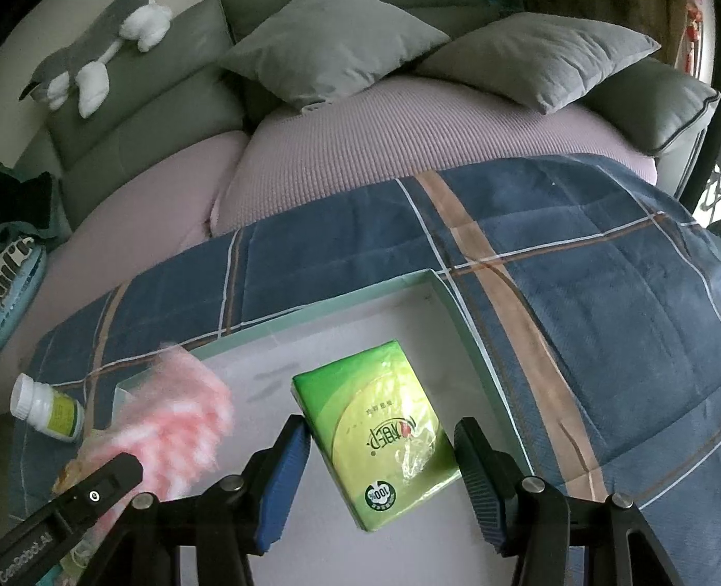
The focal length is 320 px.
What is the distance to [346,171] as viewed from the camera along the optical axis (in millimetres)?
404

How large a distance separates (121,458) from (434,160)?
0.429m

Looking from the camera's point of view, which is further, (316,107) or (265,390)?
(316,107)

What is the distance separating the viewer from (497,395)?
159 millimetres

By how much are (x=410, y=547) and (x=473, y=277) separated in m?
0.198

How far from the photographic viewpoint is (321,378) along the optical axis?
4.51 inches

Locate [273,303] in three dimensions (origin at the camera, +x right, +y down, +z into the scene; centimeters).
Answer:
(-7.7, 0.8, 27.5)

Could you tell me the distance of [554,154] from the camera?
33.5cm

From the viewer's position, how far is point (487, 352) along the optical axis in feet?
0.662

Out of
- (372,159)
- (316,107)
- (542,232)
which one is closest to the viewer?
(542,232)

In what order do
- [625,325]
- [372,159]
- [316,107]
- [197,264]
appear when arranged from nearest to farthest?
1. [625,325]
2. [197,264]
3. [372,159]
4. [316,107]

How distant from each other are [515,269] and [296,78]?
61.3 centimetres

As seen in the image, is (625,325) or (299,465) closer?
(299,465)

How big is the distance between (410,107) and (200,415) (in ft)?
1.759

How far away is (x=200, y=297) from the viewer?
12.07 inches

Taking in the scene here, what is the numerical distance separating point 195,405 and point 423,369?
0.521ft

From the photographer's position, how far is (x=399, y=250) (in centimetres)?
27.9

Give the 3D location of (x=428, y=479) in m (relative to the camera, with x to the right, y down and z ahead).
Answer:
(0.025, 0.067, 0.100)

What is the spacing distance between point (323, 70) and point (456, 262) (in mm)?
553

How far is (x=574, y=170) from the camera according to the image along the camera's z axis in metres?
0.296

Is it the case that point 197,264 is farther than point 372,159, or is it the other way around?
point 372,159

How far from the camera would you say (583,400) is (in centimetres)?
16.1

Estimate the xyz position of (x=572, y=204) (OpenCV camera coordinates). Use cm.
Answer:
(21.2, -9.8, 26.6)
